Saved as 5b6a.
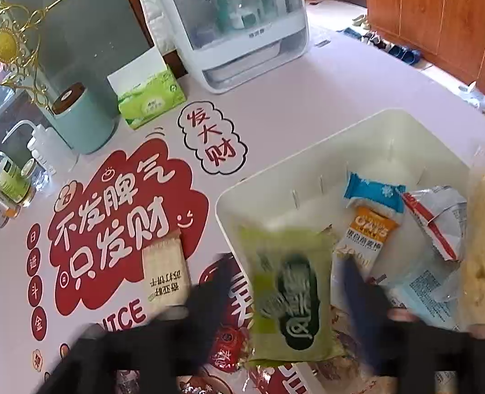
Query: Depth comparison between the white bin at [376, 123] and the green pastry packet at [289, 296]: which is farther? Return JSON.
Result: {"result": "white bin"}
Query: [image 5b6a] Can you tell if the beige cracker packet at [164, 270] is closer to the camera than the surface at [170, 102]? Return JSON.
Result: {"result": true}
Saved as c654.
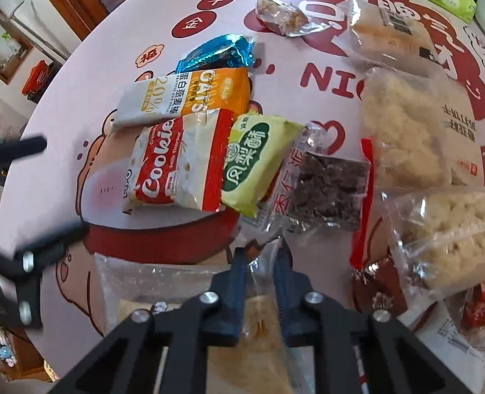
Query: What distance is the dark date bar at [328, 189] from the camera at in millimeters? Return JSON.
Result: {"result_mm": 112}
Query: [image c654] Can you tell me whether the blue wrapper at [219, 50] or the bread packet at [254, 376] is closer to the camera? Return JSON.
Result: {"result": "bread packet"}
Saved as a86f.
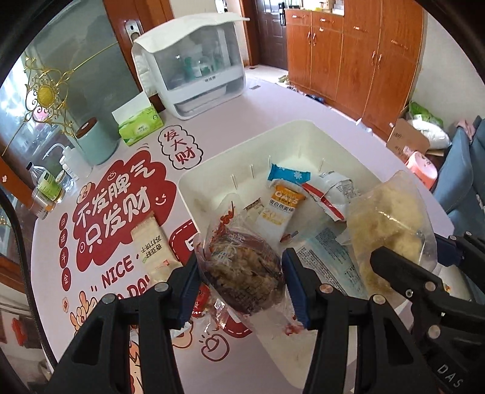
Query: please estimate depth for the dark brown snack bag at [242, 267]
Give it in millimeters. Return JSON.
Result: {"result_mm": 83}
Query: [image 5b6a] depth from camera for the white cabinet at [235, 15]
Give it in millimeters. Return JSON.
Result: {"result_mm": 417}
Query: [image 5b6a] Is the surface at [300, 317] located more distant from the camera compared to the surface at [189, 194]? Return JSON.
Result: {"result": false}
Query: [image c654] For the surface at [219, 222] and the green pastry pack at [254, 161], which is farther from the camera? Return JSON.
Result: {"result": "surface at [219, 222]"}
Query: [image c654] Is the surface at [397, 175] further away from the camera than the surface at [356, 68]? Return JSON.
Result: {"result": false}
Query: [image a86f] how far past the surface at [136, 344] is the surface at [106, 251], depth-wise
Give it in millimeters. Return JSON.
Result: {"result_mm": 99}
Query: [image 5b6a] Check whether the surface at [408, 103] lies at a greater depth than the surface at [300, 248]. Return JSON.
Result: {"result": true}
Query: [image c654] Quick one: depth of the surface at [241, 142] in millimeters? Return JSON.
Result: {"result_mm": 127}
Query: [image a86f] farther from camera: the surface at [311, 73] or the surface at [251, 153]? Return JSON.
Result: {"result": "surface at [311, 73]"}
